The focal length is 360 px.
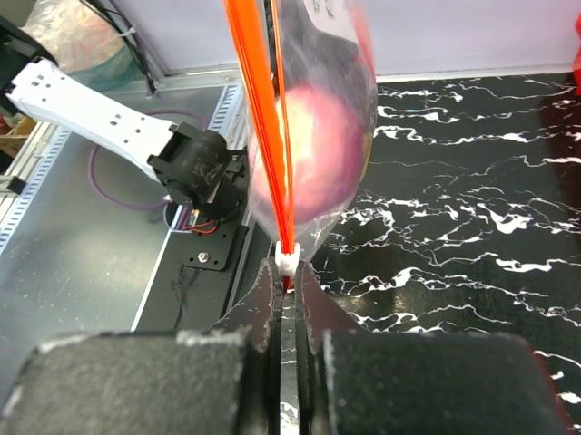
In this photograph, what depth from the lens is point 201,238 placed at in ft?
1.68

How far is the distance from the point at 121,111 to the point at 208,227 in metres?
0.19

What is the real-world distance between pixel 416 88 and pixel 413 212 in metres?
0.21

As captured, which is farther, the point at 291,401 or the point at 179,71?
the point at 179,71

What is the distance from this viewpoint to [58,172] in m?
0.69

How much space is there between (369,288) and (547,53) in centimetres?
42.7

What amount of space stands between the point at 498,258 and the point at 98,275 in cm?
55.2

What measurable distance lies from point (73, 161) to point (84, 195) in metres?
0.10

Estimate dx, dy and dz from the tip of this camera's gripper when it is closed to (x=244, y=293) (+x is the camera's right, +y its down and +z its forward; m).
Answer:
(-0.064, 0.076, 0.322)

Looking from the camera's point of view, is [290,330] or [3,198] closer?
[290,330]

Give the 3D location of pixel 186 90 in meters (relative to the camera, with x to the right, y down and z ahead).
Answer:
(-0.210, -0.256, 0.690)

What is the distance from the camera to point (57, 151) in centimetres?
72.0

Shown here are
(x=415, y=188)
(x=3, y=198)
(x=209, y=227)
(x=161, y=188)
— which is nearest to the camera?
(x=415, y=188)

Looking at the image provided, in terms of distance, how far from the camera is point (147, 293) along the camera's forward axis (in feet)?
1.65

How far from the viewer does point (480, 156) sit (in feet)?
1.50

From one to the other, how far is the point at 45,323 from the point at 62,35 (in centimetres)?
53.4

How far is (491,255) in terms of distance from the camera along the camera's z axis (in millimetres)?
401

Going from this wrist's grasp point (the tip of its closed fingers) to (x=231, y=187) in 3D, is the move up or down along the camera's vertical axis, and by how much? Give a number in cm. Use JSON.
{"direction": "up", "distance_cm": 6.7}

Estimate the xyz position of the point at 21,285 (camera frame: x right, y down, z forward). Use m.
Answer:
(-0.449, 0.105, 0.578)

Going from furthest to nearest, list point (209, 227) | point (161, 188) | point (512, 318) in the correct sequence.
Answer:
point (161, 188) → point (209, 227) → point (512, 318)

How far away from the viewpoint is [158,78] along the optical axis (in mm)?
724

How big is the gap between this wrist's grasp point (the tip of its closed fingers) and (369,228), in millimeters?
323

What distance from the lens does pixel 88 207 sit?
0.62 metres

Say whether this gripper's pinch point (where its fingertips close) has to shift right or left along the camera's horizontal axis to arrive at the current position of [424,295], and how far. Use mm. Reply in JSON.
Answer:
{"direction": "right", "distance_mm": 149}

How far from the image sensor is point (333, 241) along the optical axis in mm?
463

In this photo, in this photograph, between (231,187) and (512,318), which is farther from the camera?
(231,187)

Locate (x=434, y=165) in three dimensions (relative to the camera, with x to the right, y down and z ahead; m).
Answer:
(0.187, -0.075, 0.472)
